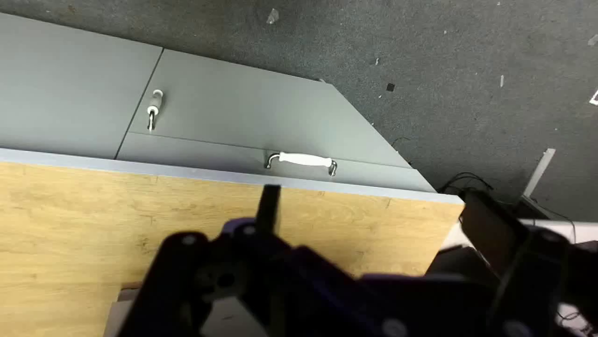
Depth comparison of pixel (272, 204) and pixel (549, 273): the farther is pixel (272, 204).
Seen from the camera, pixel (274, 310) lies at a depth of 100 mm.
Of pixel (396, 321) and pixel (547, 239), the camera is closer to pixel (396, 321).
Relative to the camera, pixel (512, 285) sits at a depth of 86 mm.
